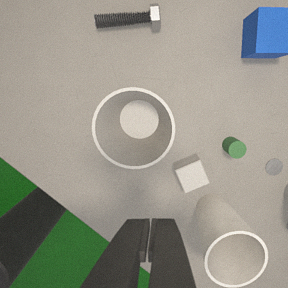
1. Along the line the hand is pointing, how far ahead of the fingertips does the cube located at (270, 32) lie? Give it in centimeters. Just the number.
20.6
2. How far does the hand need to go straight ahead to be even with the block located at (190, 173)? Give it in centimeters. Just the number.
18.9
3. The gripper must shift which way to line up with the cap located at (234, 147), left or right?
right
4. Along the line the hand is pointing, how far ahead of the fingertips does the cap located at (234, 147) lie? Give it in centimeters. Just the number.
20.2
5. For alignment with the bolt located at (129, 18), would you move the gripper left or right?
left
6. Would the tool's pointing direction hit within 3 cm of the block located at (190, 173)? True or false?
false
